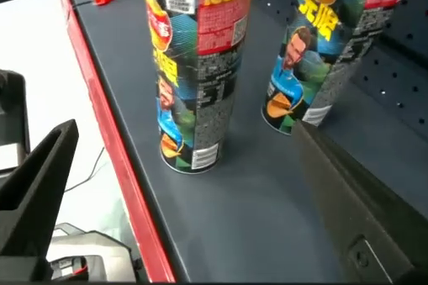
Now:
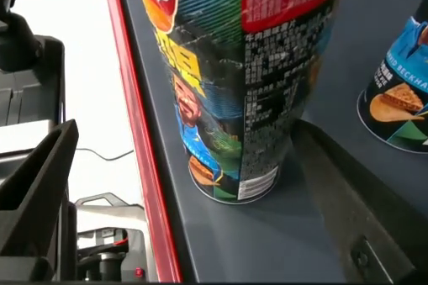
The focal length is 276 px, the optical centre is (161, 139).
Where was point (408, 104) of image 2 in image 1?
[284, 104]
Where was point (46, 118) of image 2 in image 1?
[14, 142]
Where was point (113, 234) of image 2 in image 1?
[72, 264]
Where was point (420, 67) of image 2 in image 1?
[285, 82]
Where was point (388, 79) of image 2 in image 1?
[273, 90]
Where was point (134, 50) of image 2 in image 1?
[101, 79]
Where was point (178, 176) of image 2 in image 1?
[146, 166]
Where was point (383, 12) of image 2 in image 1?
[272, 51]
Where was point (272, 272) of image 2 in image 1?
[218, 219]
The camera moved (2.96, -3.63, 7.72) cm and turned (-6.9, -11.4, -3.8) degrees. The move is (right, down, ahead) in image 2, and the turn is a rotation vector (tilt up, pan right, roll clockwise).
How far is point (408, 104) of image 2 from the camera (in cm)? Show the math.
Match in image 1: (284, 104)
Lens distortion: too large to triangulate
Depth by eye ≈ 17.0 cm
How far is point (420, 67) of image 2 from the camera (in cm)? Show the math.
Match in image 1: (285, 82)
Lens distortion: small
Without the rotation = (285, 82) rotated by (6.9, 11.4, 3.8) degrees = (370, 48)
Parallax in x = 370 − 420 = -50 px
Pixels from centre = 370 − 161 = 209 px
Depth = (focal length × move right − pixels from centre × move ahead) / parallax = (276 × 2.96 − 209 × 7.72) / (-50) = (816.96 − 1613.48) / (-50) = -796.52 / (-50) = 15.9 cm
